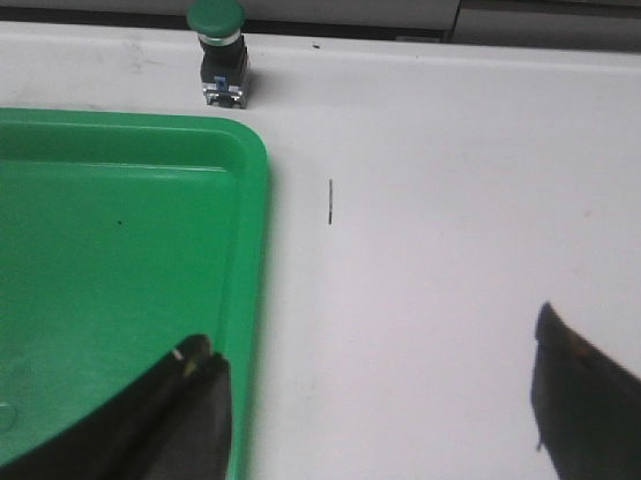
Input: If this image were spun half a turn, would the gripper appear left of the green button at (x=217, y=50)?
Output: yes
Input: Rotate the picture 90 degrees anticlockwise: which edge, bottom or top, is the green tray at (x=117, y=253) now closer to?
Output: bottom
